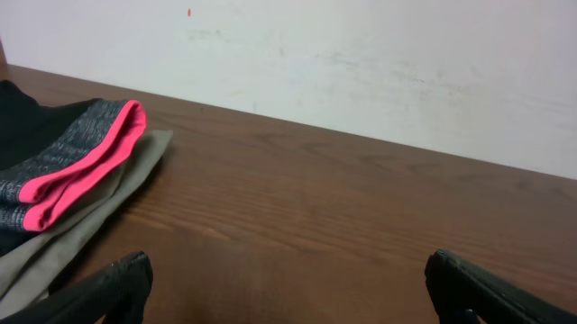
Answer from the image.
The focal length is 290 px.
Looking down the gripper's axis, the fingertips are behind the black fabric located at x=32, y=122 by 21.0 cm.
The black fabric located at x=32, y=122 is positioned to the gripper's left.
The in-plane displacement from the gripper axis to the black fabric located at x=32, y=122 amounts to 26.1 cm left and 2.1 cm down.
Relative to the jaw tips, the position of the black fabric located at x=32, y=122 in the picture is higher.
